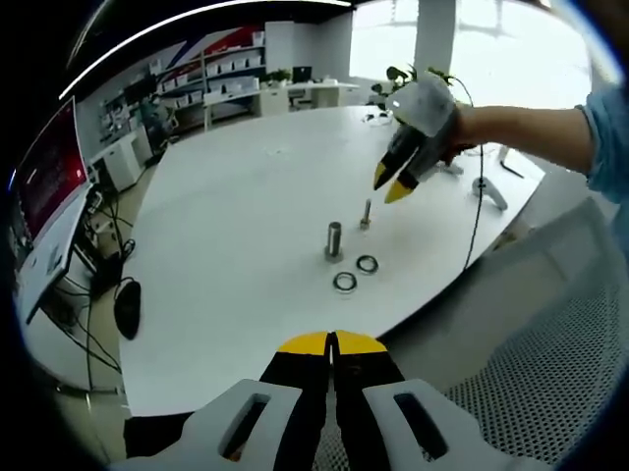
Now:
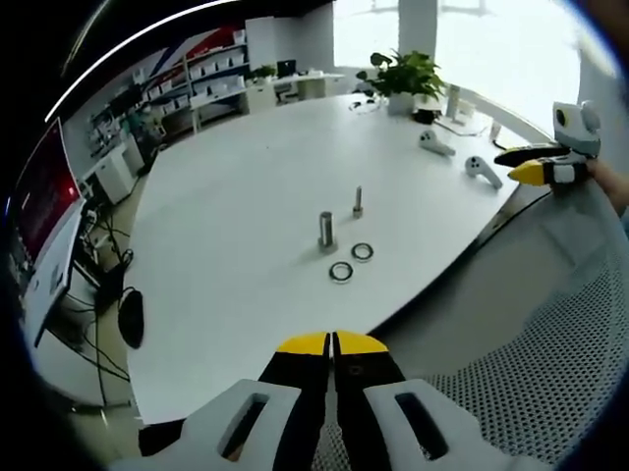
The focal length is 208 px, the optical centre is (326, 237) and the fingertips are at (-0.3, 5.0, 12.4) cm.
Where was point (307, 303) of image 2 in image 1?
[309, 310]
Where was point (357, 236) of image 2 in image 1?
[363, 248]
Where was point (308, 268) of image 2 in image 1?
[311, 276]
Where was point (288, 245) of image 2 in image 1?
[293, 251]
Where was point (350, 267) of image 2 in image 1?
[354, 278]
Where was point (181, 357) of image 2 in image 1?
[176, 353]
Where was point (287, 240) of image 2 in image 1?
[293, 247]
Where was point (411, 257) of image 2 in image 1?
[414, 273]
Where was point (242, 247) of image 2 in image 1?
[246, 249]
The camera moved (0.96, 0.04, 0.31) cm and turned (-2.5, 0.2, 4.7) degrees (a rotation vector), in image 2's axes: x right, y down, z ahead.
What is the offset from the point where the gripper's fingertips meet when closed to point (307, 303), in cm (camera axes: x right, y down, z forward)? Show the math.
Match in image 1: (309, 310)
Lens distortion: small
With the camera's turn undone = (309, 310) rotated by (2.5, -0.2, -4.7) degrees = (314, 301)
Disparity in x = 314 - 307 = 7 px, too small to triangulate
Depth by eye ~ 27.6 cm
Right of the camera ~ -2.7 cm
Down from the camera ~ 9.2 cm
Offset = (right, down, depth) - fingertips = (-2.7, 9.2, 27.6) - (-0.3, 5.0, 12.4) = (-2.4, 4.2, 15.2) cm
Is that point where the fingertips would close? no
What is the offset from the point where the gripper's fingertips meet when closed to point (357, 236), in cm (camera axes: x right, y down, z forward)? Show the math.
Match in image 1: (363, 248)
Lens distortion: small
With the camera's turn undone = (363, 248) rotated by (2.5, -0.2, -4.7) degrees = (363, 236)
Disparity in x = 363 - 357 = 6 px, too small to triangulate
Depth by eye ~ 34.9 cm
Right of the camera ~ 5.2 cm
Down from the camera ~ 0.0 cm
Offset = (right, down, depth) - fingertips = (5.2, 0.0, 34.9) - (-0.3, 5.0, 12.4) = (5.5, -5.0, 22.5) cm
Is that point where the fingertips would close? no
